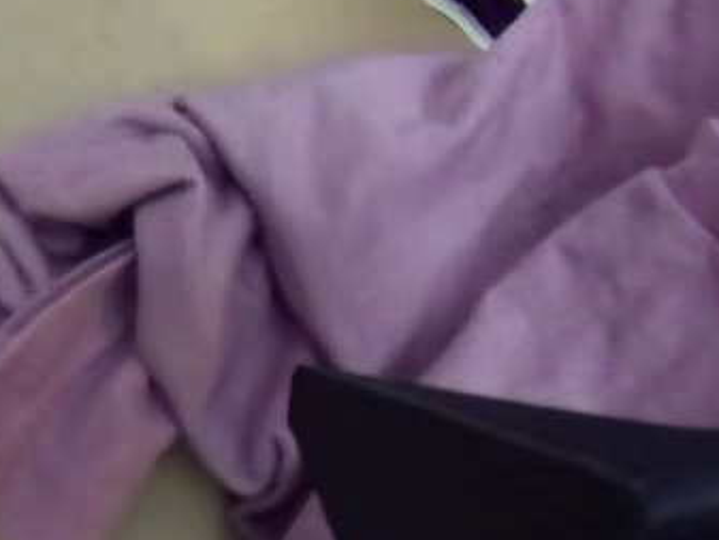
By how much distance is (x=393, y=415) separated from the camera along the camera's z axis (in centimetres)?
9.0

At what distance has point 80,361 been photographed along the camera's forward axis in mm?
165

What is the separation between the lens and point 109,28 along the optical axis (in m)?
0.242

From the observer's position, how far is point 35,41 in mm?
218

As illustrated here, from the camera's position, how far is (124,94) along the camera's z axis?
0.765 ft

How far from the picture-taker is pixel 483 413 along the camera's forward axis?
0.079m

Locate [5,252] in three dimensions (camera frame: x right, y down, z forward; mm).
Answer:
(-89, -4, 171)

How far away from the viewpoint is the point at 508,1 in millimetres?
418

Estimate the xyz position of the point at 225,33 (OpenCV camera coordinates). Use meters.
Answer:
(-0.051, -0.095, 0.283)

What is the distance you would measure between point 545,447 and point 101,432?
0.129 metres

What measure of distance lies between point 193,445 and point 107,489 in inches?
1.08

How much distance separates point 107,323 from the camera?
0.170m

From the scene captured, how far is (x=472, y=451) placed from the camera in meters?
0.076

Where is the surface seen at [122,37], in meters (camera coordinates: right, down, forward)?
(-0.082, -0.084, 0.246)

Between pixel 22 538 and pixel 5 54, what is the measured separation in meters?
0.151

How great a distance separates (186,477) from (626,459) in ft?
0.486
